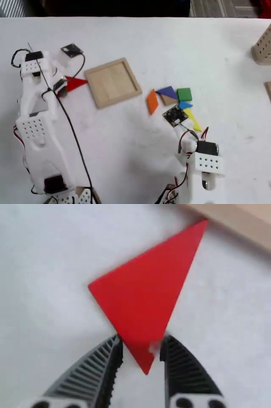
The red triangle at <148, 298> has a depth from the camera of 114 millimetres.
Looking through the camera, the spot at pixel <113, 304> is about 115 millimetres away.
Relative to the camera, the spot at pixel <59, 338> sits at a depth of 126 millimetres.
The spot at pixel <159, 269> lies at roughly 107 millimetres from the camera.
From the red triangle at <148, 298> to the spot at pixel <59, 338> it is 64 millimetres.
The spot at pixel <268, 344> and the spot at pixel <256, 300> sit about 36 millimetres from each other.
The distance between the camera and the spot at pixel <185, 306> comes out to 117 millimetres.
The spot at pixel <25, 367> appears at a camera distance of 134 millimetres.
